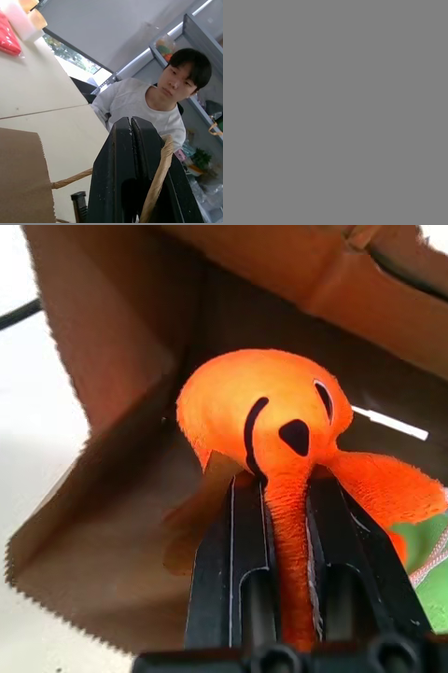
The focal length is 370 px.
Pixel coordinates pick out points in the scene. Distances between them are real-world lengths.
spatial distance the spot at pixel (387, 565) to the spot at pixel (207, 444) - 5.2 centimetres
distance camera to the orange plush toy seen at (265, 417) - 8.4 centimetres
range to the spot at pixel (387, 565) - 6.3 centimetres
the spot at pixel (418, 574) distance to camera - 10.4 centimetres
